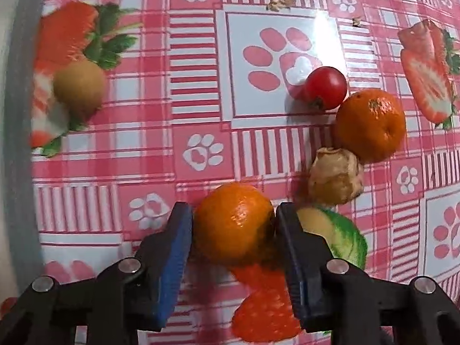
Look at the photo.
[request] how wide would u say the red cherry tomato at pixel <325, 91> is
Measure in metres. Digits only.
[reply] 0.022
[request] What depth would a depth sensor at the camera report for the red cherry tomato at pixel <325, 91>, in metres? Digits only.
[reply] 0.145
